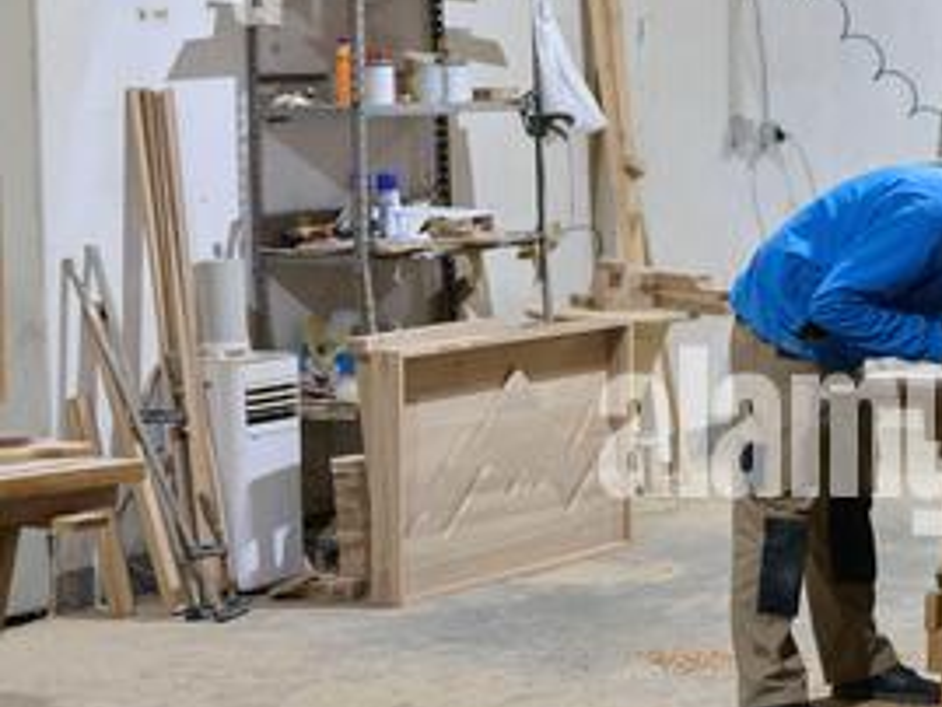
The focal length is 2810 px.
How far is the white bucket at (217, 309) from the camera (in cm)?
776.6
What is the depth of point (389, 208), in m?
8.184
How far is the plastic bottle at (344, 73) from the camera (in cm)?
801.6
